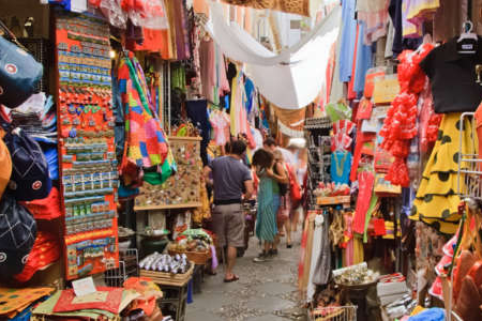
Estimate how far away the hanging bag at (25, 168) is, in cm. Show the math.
Opposite edges: (22, 129), (26, 201)
True span ~ 31.0 cm
Span in pixels = sqrt((26 - 22)**2 + (201 - 129)**2) = 72 px
Focal length ~ 490 px
Depth = focal length * true span / span in pixels = 490 * 31.0 / 72 = 211.0 cm
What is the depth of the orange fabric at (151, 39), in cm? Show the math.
Opposite edges: (134, 46), (167, 46)
True span ~ 33.9 cm
Span in pixels = 167 - 134 = 33 px
Depth = focal length * true span / span in pixels = 490 * 33.9 / 33 = 503.4 cm
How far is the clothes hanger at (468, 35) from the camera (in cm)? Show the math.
Opposite edges: (470, 20), (464, 54)
True span ~ 16.9 cm
Span in pixels = sqrt((470 - 464)**2 + (54 - 20)**2) = 35 px
Depth = focal length * true span / span in pixels = 490 * 16.9 / 35 = 236.6 cm
